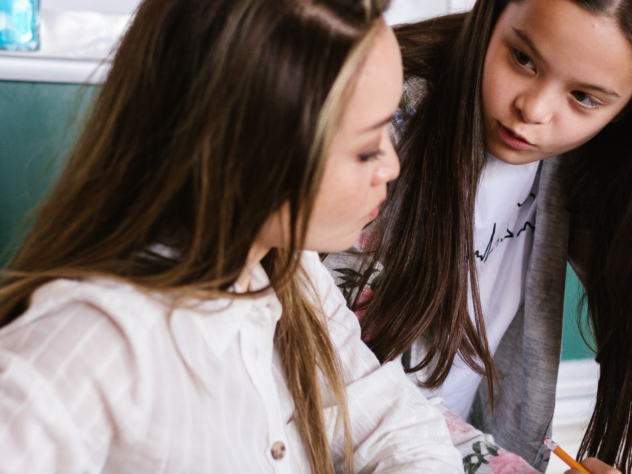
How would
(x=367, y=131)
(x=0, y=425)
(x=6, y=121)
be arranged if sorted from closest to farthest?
1. (x=0, y=425)
2. (x=367, y=131)
3. (x=6, y=121)

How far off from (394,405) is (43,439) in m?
0.37

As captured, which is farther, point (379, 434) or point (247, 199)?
point (379, 434)

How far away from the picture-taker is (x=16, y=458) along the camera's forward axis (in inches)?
26.6

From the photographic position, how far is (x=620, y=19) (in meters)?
1.15

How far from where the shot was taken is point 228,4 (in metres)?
0.79

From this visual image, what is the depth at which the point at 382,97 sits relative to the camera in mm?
821

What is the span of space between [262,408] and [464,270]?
1.36 ft

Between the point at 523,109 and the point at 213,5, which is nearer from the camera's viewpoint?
the point at 213,5

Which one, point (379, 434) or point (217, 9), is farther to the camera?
point (379, 434)

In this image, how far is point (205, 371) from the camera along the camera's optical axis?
817 millimetres

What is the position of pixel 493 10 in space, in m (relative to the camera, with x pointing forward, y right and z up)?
(1.23, 0.19, 0.25)

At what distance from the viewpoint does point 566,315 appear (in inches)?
82.1

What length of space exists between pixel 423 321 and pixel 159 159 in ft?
1.51

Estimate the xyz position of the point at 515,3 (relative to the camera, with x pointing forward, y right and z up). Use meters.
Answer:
(1.20, 0.21, 0.25)

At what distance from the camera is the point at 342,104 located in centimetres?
80

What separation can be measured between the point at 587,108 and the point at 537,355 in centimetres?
30

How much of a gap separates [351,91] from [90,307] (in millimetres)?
233

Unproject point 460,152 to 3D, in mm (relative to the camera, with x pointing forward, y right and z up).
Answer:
(1217, 155, 91)

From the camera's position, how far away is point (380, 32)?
2.73 ft

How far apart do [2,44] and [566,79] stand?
756 millimetres

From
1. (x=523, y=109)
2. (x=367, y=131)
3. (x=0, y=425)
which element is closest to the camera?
(x=0, y=425)

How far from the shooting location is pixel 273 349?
3.06 feet
